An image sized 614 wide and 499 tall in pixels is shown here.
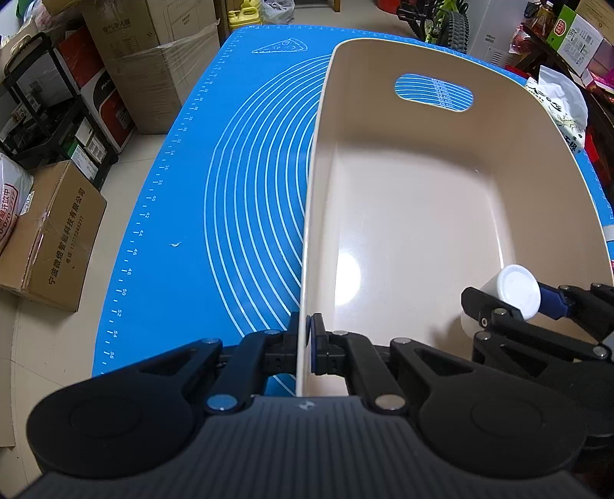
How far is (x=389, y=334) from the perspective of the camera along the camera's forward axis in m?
0.206

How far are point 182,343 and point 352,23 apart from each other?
6.093ft

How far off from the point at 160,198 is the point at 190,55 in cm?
78.4

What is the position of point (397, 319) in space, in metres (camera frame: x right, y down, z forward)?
(0.069, 0.053, 0.210)

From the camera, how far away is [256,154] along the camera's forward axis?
28.4 centimetres

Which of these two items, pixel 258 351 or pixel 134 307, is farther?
pixel 134 307

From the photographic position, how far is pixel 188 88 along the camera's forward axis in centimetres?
79.1

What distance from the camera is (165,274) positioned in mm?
230

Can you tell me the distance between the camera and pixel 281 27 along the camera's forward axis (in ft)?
1.362

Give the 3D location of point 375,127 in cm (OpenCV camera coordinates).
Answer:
(6.6, -12.3, 26.2)

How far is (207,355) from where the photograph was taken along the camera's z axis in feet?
0.263

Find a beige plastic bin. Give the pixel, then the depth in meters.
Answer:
[415, 200], 0.256 meters

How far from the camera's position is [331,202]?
24.7 cm

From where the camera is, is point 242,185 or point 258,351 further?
point 242,185

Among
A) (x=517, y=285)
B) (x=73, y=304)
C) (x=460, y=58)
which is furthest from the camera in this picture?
(x=73, y=304)

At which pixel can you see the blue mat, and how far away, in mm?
[200,200], 261 mm

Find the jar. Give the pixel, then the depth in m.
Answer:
(514,288), 0.143 m

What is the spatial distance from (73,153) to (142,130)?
319 mm

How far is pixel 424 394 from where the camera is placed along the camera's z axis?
0.063 m

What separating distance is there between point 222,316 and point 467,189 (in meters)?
0.268
